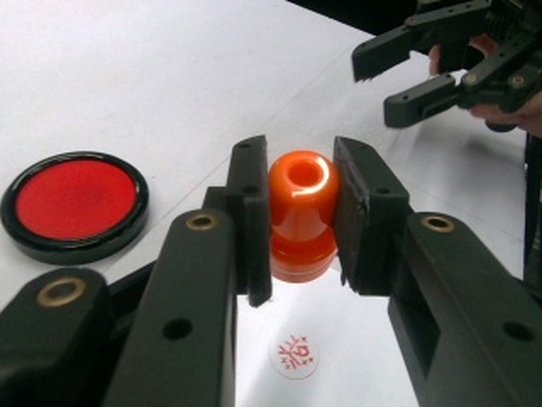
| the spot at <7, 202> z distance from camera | 177 millimetres |
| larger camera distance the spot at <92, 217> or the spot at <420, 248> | The spot at <92, 217> |
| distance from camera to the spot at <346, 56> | 392 millimetres |
